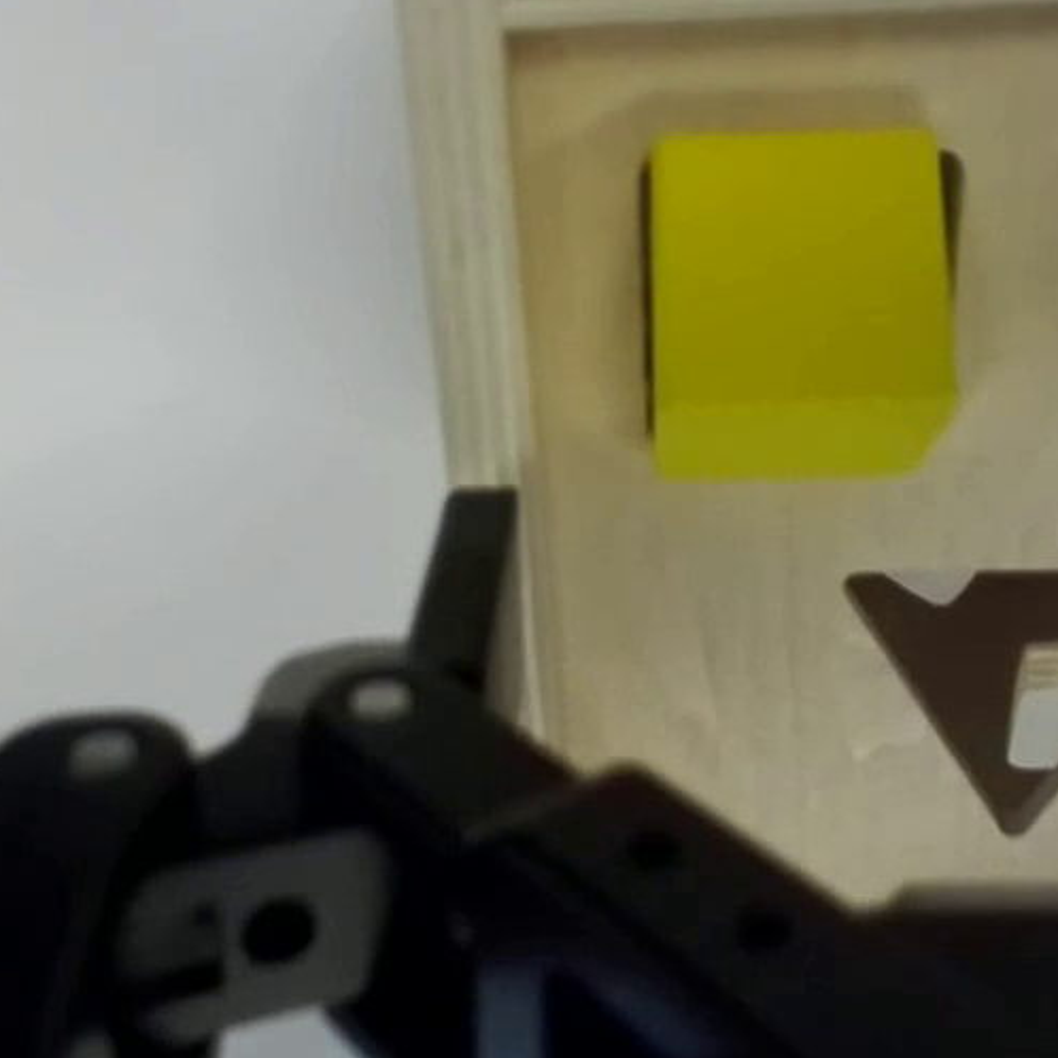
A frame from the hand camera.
Which is closest to the camera between the yellow block and the wooden toy box? Tell me briefly.
Answer: Looks like the yellow block.
Check whether the yellow block measures more than 1.9 inches from side to side.
Answer: no
